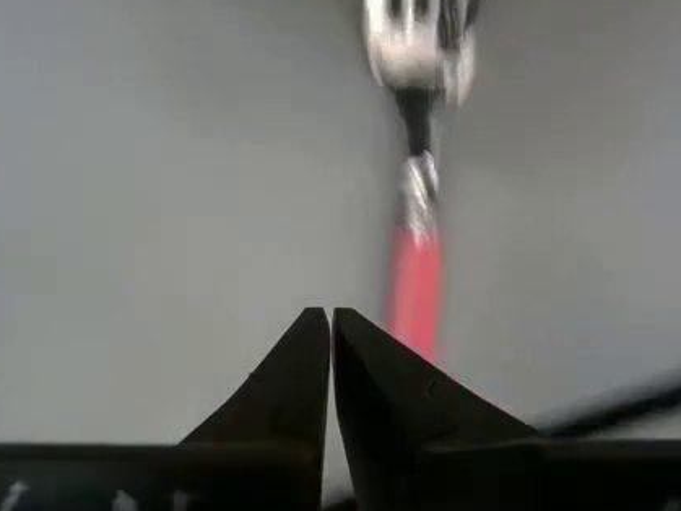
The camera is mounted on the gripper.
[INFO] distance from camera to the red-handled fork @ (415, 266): 17.0 cm.
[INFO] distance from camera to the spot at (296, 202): 15.8 cm.
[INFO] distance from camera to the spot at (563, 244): 16.2 cm.
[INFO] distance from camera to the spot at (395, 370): 7.9 cm.
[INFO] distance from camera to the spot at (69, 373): 22.3 cm.
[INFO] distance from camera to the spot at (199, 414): 23.4 cm.
